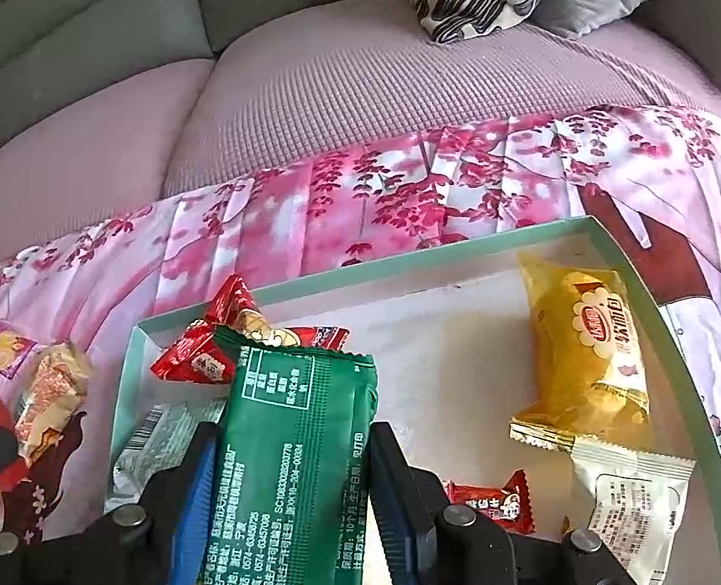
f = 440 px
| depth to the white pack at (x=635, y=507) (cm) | 13.3 |
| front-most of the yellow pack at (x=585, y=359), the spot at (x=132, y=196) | yellow pack at (x=585, y=359) |
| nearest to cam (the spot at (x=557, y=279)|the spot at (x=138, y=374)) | spot at (x=557, y=279) |
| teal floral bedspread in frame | Nope. |
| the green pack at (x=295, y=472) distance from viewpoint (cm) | 10.3 |
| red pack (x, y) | (x=203, y=362) |
